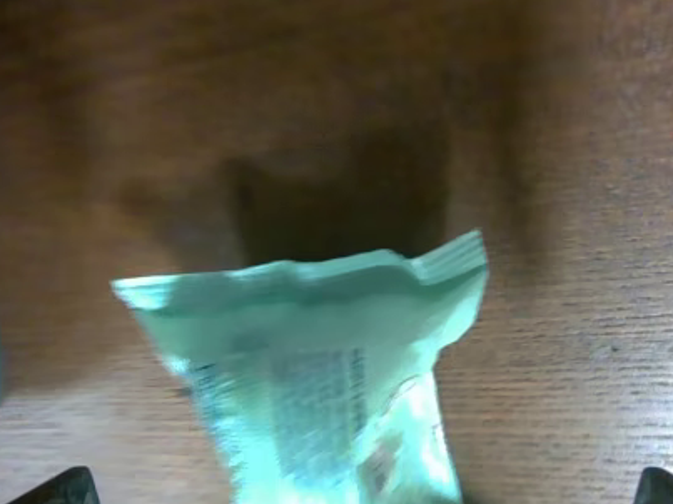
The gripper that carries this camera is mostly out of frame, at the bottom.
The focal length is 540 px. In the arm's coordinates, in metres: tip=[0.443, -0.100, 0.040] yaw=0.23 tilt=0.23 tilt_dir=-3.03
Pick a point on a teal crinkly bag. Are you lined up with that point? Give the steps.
Teal crinkly bag: at (303, 342)
Going straight down, the gripper lands at: (378, 470)
Gap right in the image ≈ -0.017 m
Gap up in the image ≈ 0.020 m
Image right, in the arm's axes = (cos(yaw), sin(yaw)) = (cos(0.23), sin(0.23)) = (0.974, 0.228)
Image up, in the arm's axes = (-sin(yaw), cos(yaw)) = (-0.228, 0.974)
Move = gap right × image right + gap up × image up = -0.017 × (0.974, 0.228) + 0.020 × (-0.228, 0.974) = (-0.021, 0.016) m
Target = tip + move = (0.443, -0.100) + (-0.021, 0.016) = (0.422, -0.084) m
Length of the move = √((-0.021)² + 0.016²) = 0.026 m
Lined up (within 0.02 m)? 0.026 ≥ 0.02, so no
